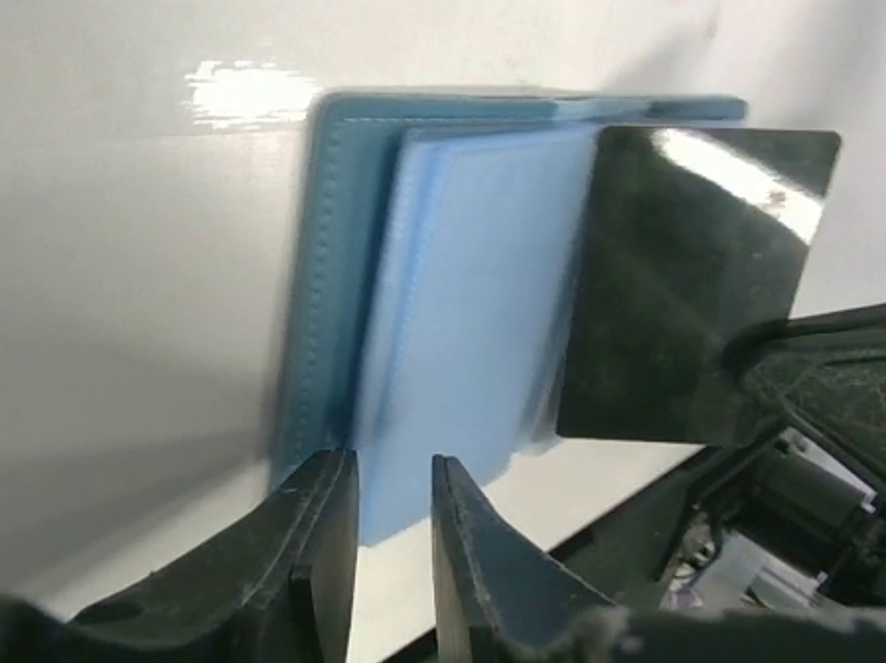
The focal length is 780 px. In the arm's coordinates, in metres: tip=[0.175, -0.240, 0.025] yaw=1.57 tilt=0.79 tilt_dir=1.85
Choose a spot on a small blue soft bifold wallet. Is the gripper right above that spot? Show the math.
Small blue soft bifold wallet: pixel (443, 202)
Spot straight below the gripper: (354, 433)
Gap right in the picture ≈ 0.022 m
Gap up in the picture ≈ 0.044 m
Picture right, in the arm's axes = (cos(yaw), sin(yaw)) = (cos(1.57), sin(1.57)) = (0.001, 1.000)
Picture up, in the arm's axes = (-sin(yaw), cos(yaw)) = (-1.000, 0.001)
Move = gap right · picture right + gap up · picture up = 0.022 · (0.001, 1.000) + 0.044 · (-1.000, 0.001) = (-0.044, 0.022) m
Goal = tip + move = (0.175, -0.240) + (-0.044, 0.022) = (0.131, -0.218) m
Length of the move = √((-0.044)² + 0.022²) = 0.049 m
Lined up (within 0.02 m)? 0.049 ≥ 0.02, so no
